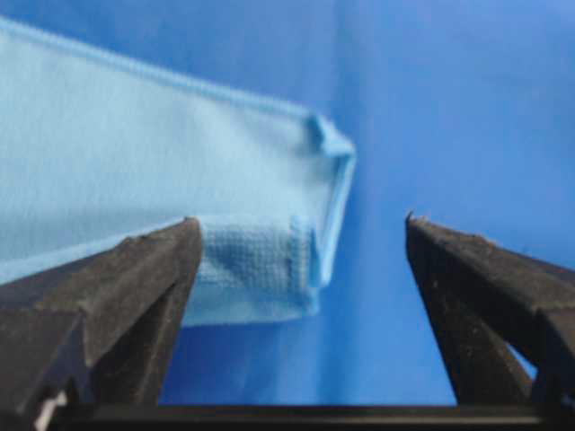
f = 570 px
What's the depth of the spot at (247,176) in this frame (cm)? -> Around 23.0 cm.
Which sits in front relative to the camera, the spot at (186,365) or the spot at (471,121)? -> The spot at (186,365).
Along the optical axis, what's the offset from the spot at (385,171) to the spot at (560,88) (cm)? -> Around 5.3 cm.
